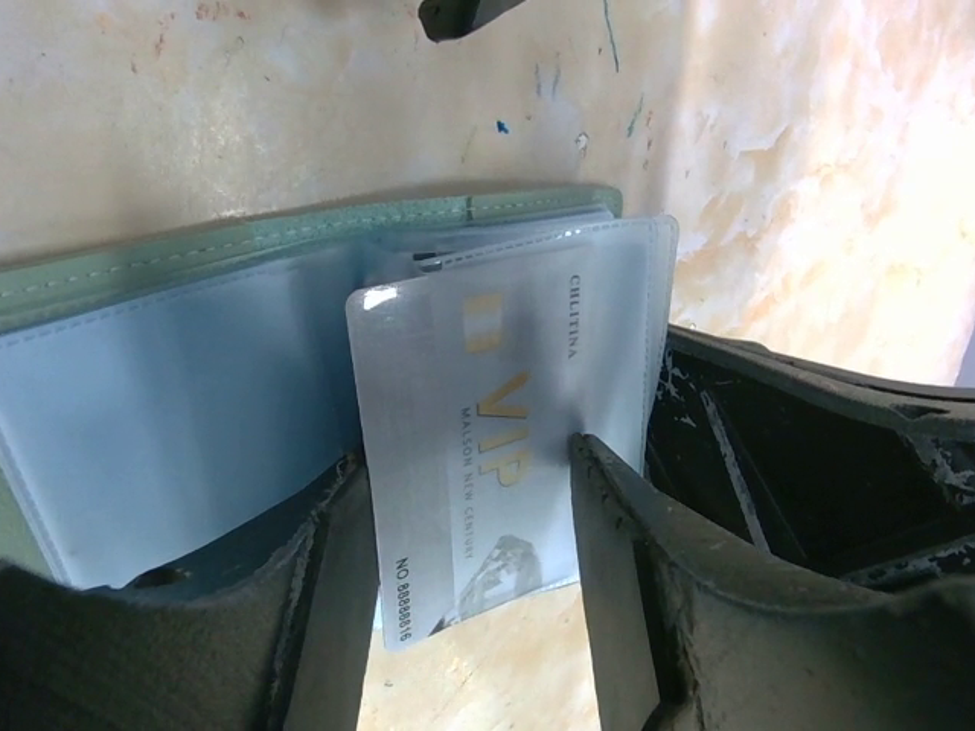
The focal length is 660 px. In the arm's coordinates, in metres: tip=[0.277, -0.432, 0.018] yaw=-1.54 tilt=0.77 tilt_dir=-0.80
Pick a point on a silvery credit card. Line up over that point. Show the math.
Silvery credit card: pixel (506, 346)
Where the gripper would land: (475, 450)
Offset right in the image ≈ 0.000 m
Offset up in the image ≈ 0.028 m
Image right, in the arm's axes = (cos(yaw), sin(yaw)) = (cos(-1.54), sin(-1.54)) = (0.031, -1.000)
Image up, in the arm's axes = (-sin(yaw), cos(yaw)) = (1.000, 0.031)
Move = offset right × image right + offset up × image up = 0.000 × (0.031, -1.000) + 0.028 × (1.000, 0.031) = (0.028, 0.001) m
New position = tip + move = (0.277, -0.432) + (0.028, 0.001) = (0.305, -0.431) m
Length of the move = √(0.028² + 0.001²) = 0.028 m
Lined up before moving (within 0.02 m)? 0.028 ≥ 0.02, so no
